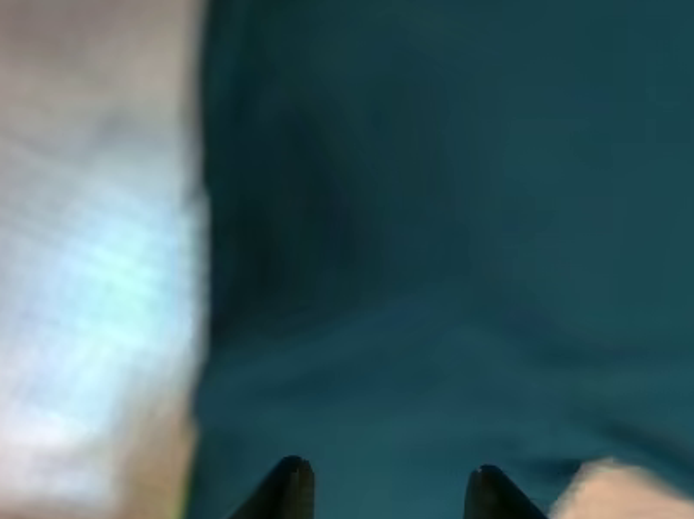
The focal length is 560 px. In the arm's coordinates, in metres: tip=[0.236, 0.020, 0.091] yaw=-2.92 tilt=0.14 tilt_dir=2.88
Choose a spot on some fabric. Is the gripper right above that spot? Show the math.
Fabric: at (574, 183)
Spot straight below the gripper: (352, 231)
Error right in the image ≈ 0.074 m
Error up in the image ≈ 0.014 m
Image right, in the arm's axes = (cos(yaw), sin(yaw)) = (cos(-2.92), sin(-2.92)) = (-0.976, -0.220)
Image up, in the arm's axes = (-sin(yaw), cos(yaw)) = (0.220, -0.976)
Move = error right · image right + error up · image up = 0.074 · (-0.976, -0.220) + 0.014 · (0.220, -0.976) = (-0.069, -0.030) m
Goal = tip + move = (0.236, 0.020) + (-0.069, -0.030) = (0.167, -0.010) m
Distance to move = √((-0.069)² + (-0.030)²) = 0.075 m
Lined up (within 0.02 m)? 0.075 ≥ 0.02, so no
